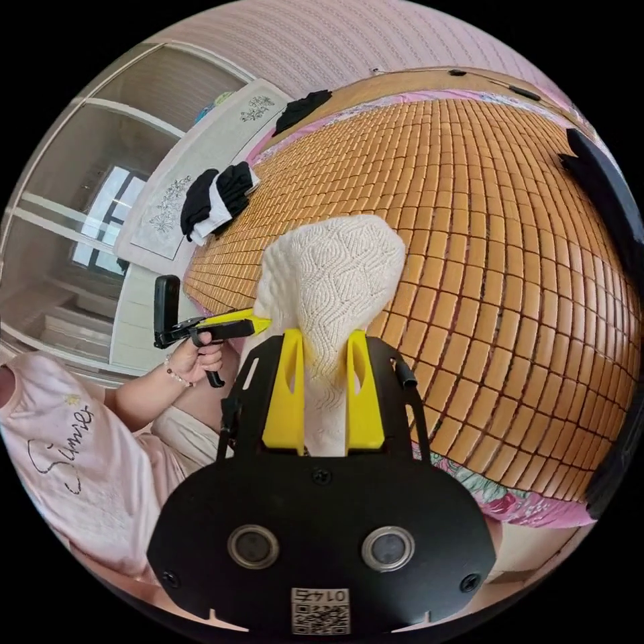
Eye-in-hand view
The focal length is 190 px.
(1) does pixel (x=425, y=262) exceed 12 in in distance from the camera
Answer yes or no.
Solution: No
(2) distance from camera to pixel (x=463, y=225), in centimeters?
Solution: 18.7 cm
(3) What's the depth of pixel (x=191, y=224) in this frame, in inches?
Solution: 23.6 in
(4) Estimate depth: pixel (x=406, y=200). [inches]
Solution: 9.7 in
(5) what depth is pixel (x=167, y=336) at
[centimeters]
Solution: 22.5 cm
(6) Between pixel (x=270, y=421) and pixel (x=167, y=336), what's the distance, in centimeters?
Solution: 26.9 cm
